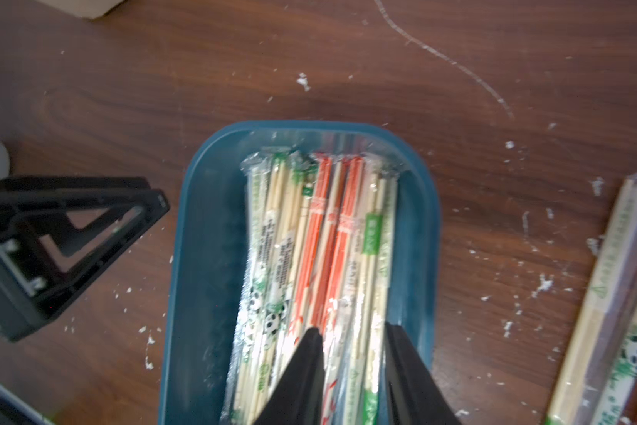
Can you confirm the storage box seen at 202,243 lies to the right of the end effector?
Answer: no
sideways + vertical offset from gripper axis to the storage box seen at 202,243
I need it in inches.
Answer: left: 4.3 in / down: 1.1 in
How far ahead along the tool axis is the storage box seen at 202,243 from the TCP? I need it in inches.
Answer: 3.8 in
